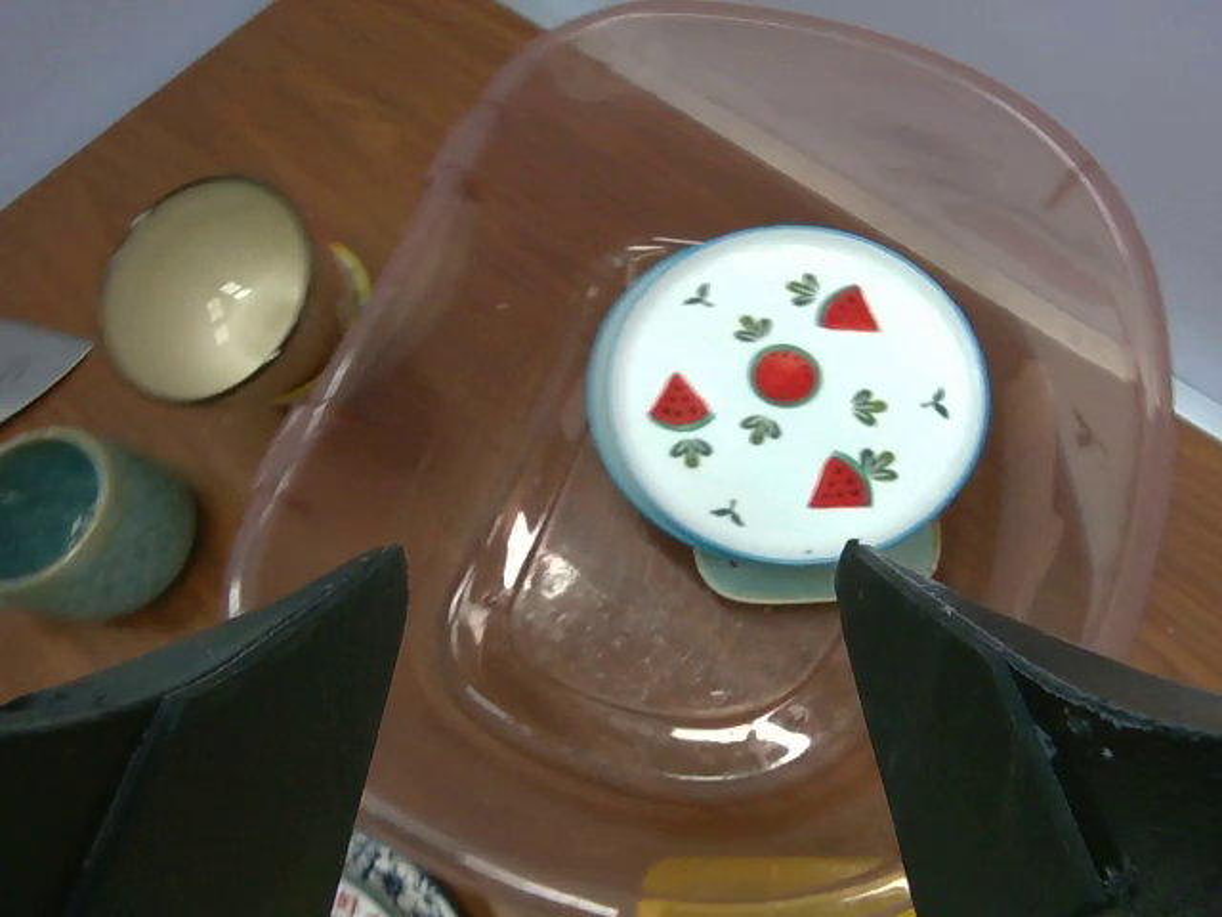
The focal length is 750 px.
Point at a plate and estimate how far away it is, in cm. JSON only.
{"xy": [787, 392], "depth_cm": 42.3}
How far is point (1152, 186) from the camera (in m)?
0.391
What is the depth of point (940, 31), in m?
0.408
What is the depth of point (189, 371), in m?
0.423
